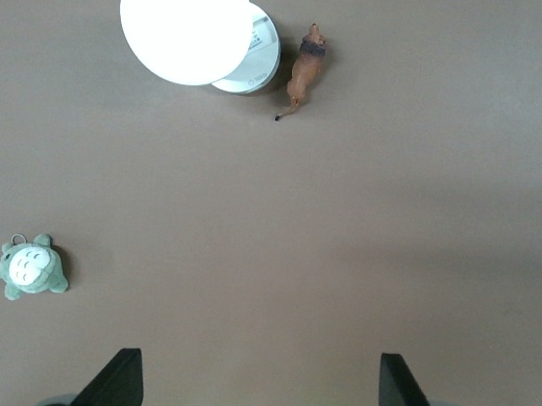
Work out how far pixel (114,51) is from the camera's viewpoint.
Answer: 606mm
Work out how far pixel (539,137) is from the camera's viewpoint.
Answer: 564mm
Work out how far pixel (412,185) is from the camera's viewpoint.
Answer: 596mm
Work out how far pixel (163,381) is from the camera's viewpoint.
Answer: 706mm
Work out how far pixel (72,332) is from the camera's viewpoint.
Answer: 706mm
Work out how far pixel (513,296) is from the camera's viewpoint.
Answer: 611mm
